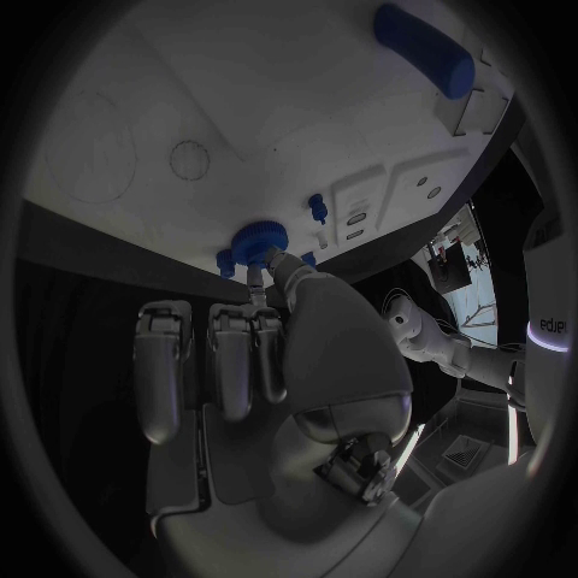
### The spot at column 335, row 146 is how far from the camera? A rough figure will do. Spell it out.
nine centimetres

### Between the spot at column 166, row 263 and the spot at column 155, row 243, what's the distance? A rough figure will do. Spell it out.
four centimetres

### 10 centimetres: is the spot at column 192, row 269 farther than that from the camera?
yep

### Are the camera and the spot at column 155, row 243 separated by more than 7 centimetres?
yep

